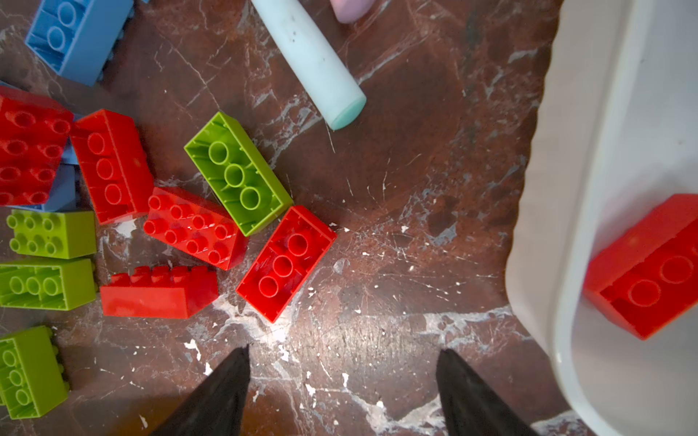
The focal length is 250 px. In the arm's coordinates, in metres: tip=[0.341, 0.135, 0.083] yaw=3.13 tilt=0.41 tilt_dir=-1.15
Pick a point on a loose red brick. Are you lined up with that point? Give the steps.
Loose red brick: at (287, 264)
Spot straight below the gripper: (356, 287)
Gap right in the image ≈ -0.042 m
Gap up in the image ≈ 0.019 m
Image right, in the arm's axes = (cos(yaw), sin(yaw)) = (cos(3.13), sin(3.13)) = (-1.000, 0.012)
Image up, in the arm's axes = (-sin(yaw), cos(yaw)) = (-0.012, -1.000)
Move = gap right × image right + gap up × image up = -0.042 × (-1.000, 0.012) + 0.019 × (-0.012, -1.000) = (0.042, -0.020) m
Goal = tip + move = (0.341, 0.135) + (0.042, -0.020) = (0.383, 0.115) m
Length of the move = √(0.042² + (-0.020)²) = 0.047 m
Lined up (within 0.02 m)? 0.047 ≥ 0.02, so no
